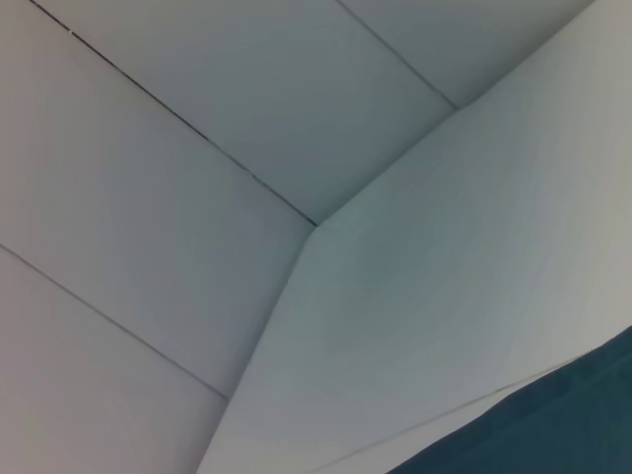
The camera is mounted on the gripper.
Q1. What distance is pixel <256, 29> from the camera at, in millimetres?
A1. 1073 mm

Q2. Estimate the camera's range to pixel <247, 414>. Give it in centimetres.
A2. 98.1 cm

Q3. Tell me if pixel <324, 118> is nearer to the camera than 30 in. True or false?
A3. false

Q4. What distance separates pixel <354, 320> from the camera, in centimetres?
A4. 87.5 cm

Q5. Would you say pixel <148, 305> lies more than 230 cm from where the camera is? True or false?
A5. false

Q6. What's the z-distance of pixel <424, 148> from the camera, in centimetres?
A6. 109.8 cm

